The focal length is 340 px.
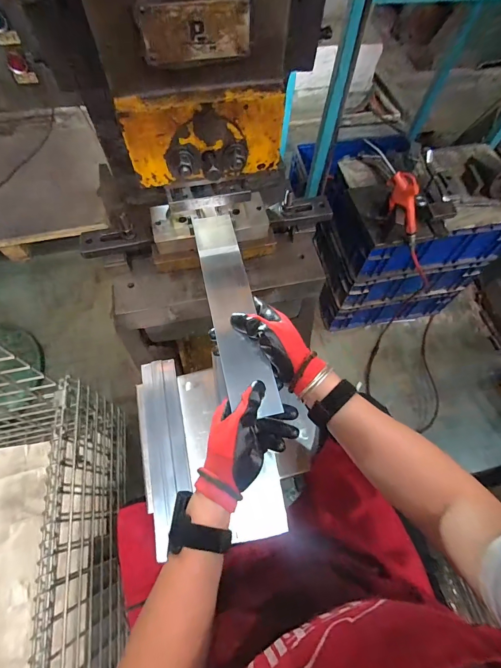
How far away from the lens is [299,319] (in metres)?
0.814

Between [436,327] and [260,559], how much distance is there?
120.6 centimetres

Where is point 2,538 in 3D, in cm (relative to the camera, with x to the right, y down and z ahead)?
(-62.9, 52.0, 86.1)

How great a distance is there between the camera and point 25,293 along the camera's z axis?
1.354 meters

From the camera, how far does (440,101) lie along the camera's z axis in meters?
1.892

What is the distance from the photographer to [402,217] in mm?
778

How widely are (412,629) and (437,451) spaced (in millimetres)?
172

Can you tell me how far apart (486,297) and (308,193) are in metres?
0.892

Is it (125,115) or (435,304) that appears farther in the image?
(435,304)

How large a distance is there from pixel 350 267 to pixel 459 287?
464mm

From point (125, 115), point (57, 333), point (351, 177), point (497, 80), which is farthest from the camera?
point (497, 80)

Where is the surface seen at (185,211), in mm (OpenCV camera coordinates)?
(-107, -202, 558)

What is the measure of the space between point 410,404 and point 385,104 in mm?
1608

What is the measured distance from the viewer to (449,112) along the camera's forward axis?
170.0 centimetres

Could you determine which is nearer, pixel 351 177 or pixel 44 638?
pixel 44 638

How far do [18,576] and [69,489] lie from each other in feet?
1.328

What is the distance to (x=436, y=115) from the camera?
1.836 meters

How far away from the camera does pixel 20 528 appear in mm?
872

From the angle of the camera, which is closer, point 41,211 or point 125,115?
point 125,115

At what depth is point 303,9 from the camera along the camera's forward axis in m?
0.349

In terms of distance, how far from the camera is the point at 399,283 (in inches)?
43.19

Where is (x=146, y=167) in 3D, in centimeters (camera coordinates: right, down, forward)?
(-11.5, -18.5, 37.6)

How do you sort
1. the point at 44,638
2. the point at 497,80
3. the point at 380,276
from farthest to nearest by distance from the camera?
1. the point at 497,80
2. the point at 380,276
3. the point at 44,638
